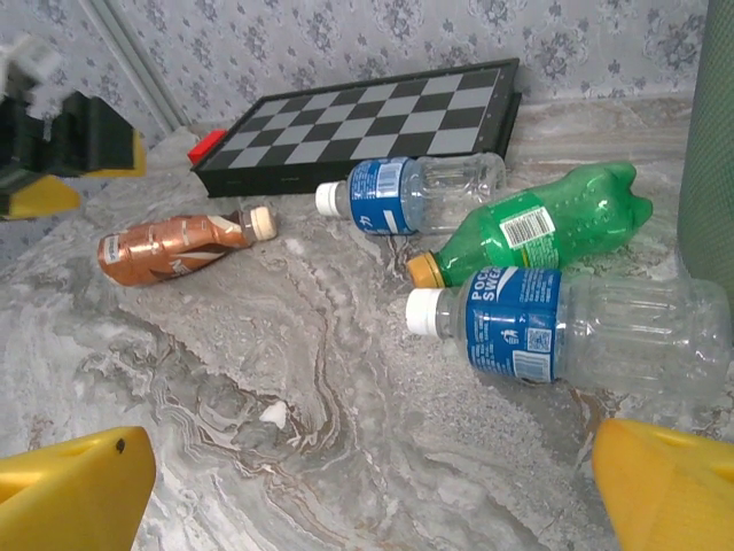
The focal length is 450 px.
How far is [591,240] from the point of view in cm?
28.6

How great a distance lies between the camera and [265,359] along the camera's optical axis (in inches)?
13.47

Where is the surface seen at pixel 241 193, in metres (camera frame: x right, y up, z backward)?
(-0.151, 0.098, -0.531)

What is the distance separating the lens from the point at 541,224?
0.915 ft

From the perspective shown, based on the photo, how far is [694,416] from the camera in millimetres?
228

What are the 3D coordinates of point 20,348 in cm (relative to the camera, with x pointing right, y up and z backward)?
(-35.5, -7.4, -45.1)

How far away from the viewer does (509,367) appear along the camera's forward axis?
24.2cm

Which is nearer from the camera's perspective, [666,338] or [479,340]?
[666,338]

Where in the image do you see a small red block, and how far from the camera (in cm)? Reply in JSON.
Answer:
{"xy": [208, 145], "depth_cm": 60.5}

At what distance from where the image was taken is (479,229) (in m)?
0.293

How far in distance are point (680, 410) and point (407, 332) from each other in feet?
0.540

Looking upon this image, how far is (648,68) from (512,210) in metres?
0.307

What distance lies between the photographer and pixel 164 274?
434mm

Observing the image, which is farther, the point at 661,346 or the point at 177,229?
the point at 177,229

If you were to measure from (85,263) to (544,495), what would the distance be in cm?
54.7

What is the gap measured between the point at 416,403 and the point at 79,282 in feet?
1.420

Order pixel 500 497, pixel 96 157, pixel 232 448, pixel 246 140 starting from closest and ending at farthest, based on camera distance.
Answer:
pixel 500 497, pixel 232 448, pixel 96 157, pixel 246 140

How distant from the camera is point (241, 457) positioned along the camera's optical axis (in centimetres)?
28.9
